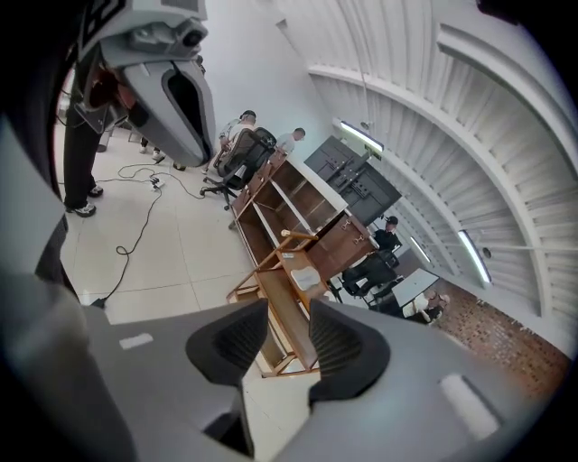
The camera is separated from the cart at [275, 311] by 68.1 centimeters.
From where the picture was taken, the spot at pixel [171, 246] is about 90.3 centimeters away.
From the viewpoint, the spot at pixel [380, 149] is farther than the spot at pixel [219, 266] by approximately 99.3 centimeters.
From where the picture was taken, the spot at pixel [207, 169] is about 195.0 centimeters away.
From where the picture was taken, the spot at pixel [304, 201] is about 151.6 centimeters away.
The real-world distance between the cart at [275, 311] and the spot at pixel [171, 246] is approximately 96.9 centimeters.
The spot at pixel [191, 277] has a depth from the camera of 87.8 centimeters.
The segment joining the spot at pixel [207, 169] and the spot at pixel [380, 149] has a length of 316.6 centimeters.
